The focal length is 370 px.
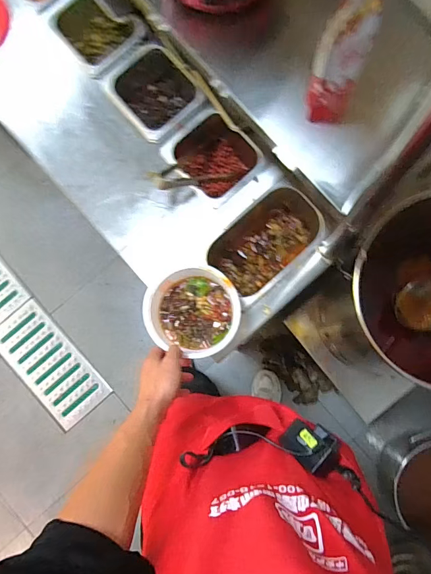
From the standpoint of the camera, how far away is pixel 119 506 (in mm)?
403

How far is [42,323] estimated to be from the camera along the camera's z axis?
155.3cm

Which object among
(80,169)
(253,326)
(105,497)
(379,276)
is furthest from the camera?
(379,276)

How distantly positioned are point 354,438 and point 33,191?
158.5 centimetres

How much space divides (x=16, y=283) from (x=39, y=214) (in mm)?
297

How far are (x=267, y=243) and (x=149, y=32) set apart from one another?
1.583ft

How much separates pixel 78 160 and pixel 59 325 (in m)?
0.921

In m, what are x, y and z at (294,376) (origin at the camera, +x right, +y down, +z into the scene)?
(0.304, 0.347, 1.381)

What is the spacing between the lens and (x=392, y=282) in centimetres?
91.3

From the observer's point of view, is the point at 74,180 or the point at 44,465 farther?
the point at 44,465

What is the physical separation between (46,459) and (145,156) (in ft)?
4.075

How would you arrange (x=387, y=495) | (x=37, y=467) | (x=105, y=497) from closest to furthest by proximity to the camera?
1. (x=105, y=497)
2. (x=387, y=495)
3. (x=37, y=467)

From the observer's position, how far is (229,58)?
72.8 centimetres

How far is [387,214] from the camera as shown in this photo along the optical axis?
2.182 feet

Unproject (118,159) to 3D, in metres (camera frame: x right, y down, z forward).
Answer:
(-0.190, -0.251, 0.800)

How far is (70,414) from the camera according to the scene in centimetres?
148.3

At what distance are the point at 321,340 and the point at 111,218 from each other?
66.6 cm

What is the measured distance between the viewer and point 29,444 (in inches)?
57.48

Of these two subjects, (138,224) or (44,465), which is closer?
(138,224)

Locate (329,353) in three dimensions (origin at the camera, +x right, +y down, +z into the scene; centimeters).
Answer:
(33.5, 19.7, 104.9)

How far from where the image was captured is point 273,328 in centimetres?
140.3

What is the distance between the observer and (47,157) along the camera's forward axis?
2.667 ft

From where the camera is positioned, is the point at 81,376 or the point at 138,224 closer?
the point at 138,224
